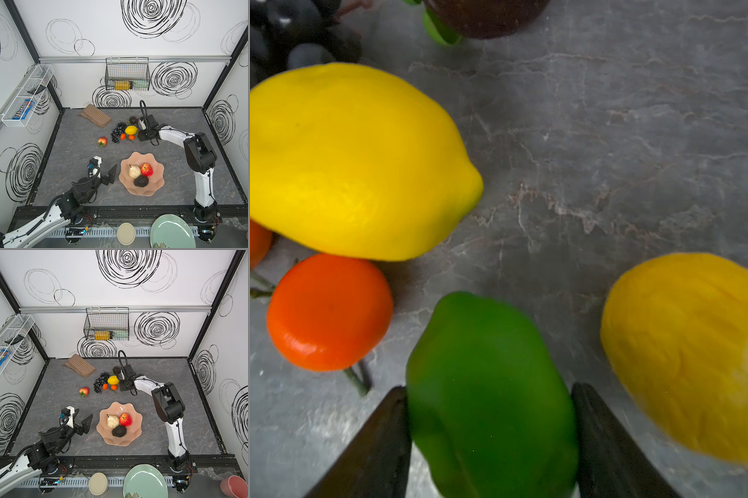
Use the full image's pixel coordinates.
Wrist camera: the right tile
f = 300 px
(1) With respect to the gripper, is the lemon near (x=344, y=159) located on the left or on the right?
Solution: left
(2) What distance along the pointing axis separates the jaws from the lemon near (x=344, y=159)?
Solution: about 2.2 centimeters
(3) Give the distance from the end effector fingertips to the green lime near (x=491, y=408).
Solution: about 2.0 centimeters
